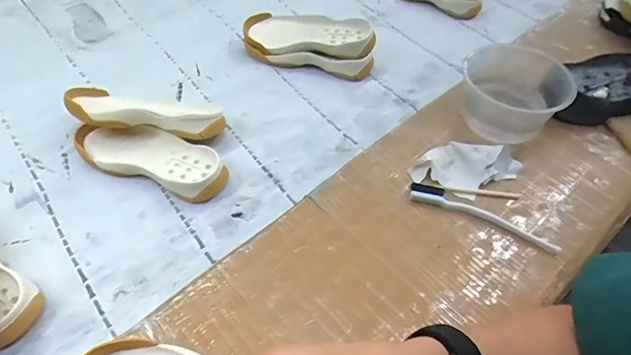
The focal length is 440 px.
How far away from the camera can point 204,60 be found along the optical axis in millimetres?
730

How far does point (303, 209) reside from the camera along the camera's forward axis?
0.506 m

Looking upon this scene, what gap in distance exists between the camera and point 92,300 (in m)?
0.470

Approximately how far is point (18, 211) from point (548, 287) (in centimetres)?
61.7

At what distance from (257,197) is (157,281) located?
15.2 cm

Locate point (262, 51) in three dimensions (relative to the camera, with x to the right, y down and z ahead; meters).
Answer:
(-0.087, -0.207, 0.728)

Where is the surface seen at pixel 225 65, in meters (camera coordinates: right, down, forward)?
(-0.148, -0.185, 0.729)

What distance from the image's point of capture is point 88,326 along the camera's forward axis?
45.1 cm

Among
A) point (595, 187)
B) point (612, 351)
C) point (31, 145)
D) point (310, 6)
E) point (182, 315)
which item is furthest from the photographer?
point (310, 6)

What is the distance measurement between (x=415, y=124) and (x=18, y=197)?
517 mm

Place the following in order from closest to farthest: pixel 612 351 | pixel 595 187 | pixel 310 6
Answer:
pixel 612 351 → pixel 595 187 → pixel 310 6

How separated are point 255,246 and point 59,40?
55.3 cm

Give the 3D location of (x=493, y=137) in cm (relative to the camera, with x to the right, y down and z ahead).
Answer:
(23.3, -5.2, 57.6)

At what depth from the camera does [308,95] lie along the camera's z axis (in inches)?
26.89

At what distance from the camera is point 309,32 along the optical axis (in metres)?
0.729

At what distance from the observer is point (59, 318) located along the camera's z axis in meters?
0.458

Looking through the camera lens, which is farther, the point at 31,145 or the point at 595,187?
the point at 31,145

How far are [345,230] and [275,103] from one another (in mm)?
265

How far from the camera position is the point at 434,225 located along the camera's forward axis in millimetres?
504

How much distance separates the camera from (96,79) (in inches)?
27.32

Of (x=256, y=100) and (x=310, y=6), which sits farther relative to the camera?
(x=310, y=6)

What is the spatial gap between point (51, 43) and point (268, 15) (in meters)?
0.369

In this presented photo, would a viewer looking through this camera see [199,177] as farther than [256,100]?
No
